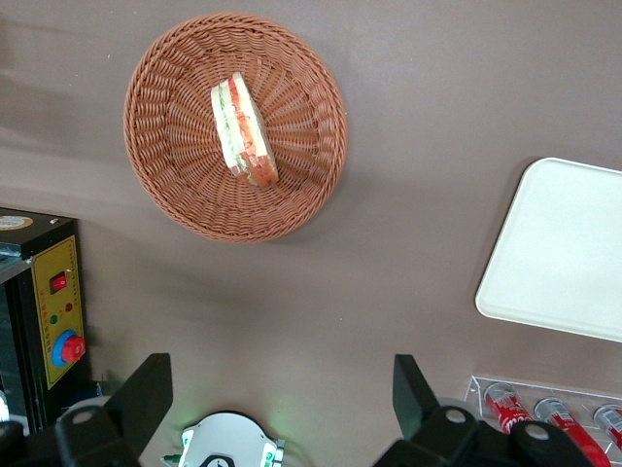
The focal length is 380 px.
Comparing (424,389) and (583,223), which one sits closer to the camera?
(424,389)

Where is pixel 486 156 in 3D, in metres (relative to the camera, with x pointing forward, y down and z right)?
(0.539, -0.118, 0.248)

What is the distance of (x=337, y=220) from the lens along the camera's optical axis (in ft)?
1.915

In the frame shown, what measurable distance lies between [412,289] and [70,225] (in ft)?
1.821

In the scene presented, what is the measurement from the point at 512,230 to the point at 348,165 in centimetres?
26.9

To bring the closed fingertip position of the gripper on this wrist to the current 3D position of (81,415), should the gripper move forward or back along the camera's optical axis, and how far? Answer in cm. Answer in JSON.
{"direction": "back", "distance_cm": 6.0}

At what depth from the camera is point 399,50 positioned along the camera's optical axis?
497 mm

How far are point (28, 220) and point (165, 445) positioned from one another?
511 mm

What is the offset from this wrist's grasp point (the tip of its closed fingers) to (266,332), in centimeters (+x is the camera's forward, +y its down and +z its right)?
(49.9, 11.2, -7.0)

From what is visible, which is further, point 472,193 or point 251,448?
point 251,448

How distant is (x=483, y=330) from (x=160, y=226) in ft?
1.849

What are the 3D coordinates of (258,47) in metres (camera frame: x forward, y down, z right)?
(0.482, -0.245, -0.071)

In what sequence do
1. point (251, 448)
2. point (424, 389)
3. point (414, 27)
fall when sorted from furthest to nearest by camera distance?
point (251, 448)
point (414, 27)
point (424, 389)

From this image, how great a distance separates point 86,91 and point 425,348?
66.9 cm

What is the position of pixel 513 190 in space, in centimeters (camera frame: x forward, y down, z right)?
(55.4, -7.1, 29.5)

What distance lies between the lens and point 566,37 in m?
0.483

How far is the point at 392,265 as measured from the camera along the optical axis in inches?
23.86

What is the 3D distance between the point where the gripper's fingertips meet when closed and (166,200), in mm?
428

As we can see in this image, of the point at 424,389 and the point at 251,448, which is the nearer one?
the point at 424,389

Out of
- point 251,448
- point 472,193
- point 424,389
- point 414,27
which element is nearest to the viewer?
point 424,389

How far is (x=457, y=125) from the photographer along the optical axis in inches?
20.73

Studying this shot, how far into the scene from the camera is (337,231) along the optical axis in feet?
1.936

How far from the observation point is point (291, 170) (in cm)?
54.7

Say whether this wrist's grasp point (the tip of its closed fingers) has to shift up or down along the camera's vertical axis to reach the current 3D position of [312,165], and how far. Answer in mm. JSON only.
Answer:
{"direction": "up", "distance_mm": 156}

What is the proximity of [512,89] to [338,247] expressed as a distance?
32.9cm

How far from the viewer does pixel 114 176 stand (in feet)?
1.891

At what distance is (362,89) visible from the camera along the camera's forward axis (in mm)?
516
